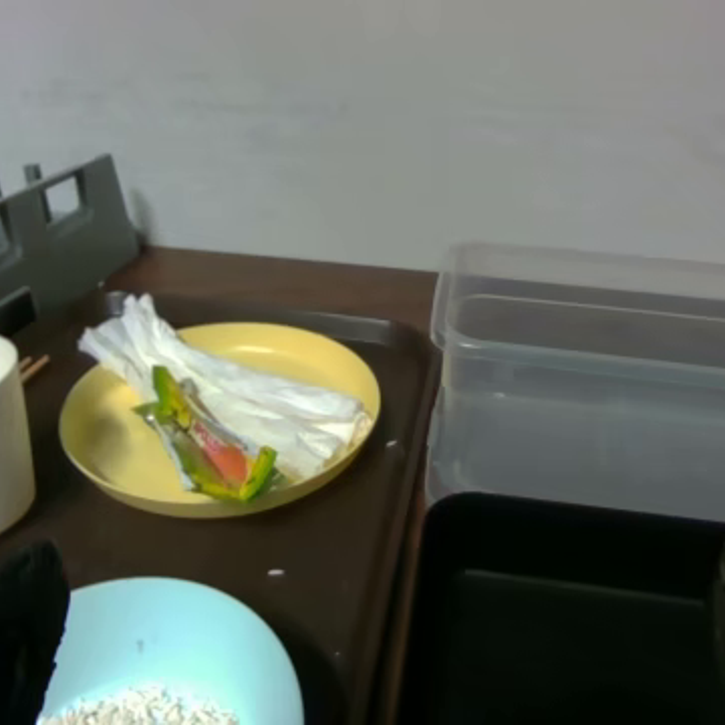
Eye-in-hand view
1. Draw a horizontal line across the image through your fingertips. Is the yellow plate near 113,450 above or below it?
above
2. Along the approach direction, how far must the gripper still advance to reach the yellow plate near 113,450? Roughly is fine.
25 centimetres
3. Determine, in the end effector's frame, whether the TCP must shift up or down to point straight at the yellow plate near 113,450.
down
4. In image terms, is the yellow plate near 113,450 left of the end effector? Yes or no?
yes
